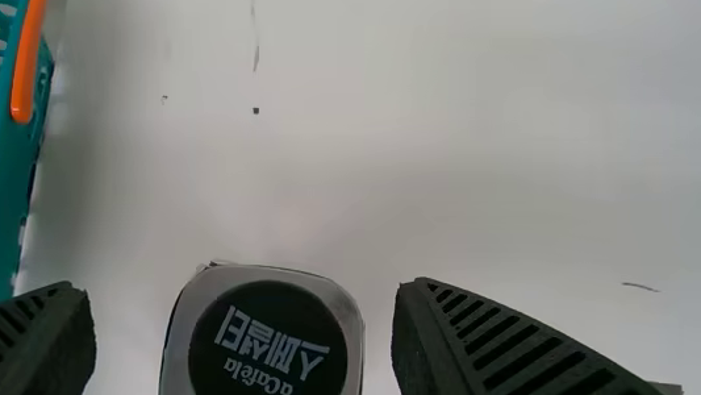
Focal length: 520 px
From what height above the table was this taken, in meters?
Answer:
~0.293 meters
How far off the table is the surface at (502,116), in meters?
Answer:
~0.000 meters
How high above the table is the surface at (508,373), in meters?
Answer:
~0.205 meters
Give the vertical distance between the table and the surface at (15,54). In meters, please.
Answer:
~0.065 meters
